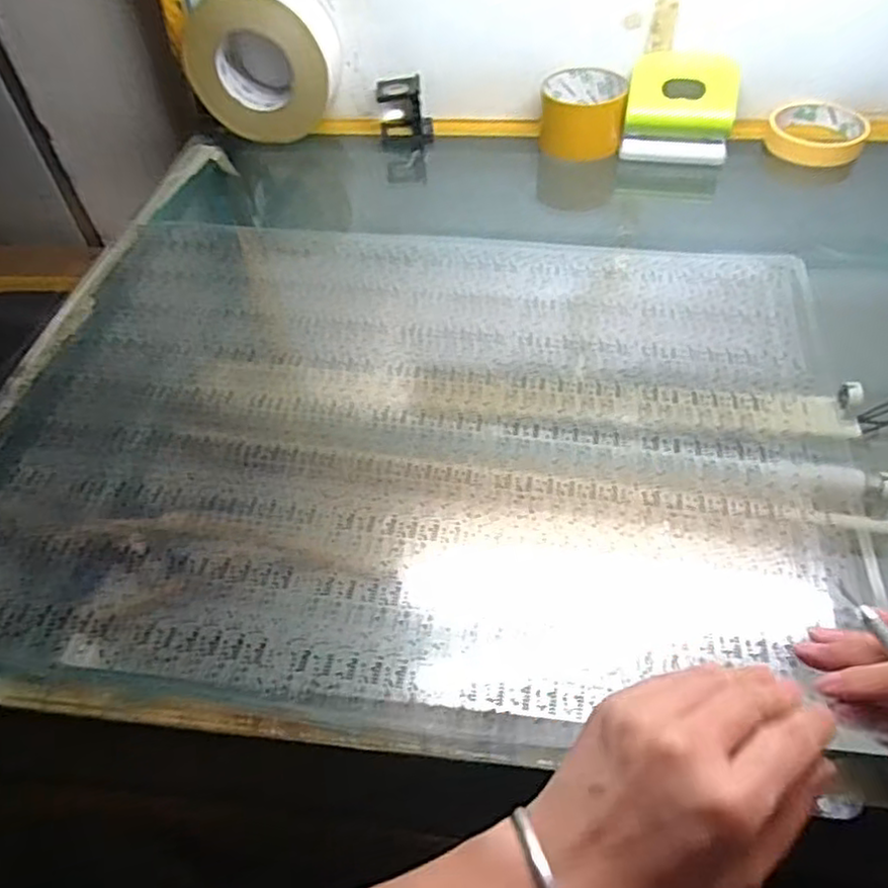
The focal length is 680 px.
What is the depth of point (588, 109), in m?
0.65
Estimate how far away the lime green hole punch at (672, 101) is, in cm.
64.6
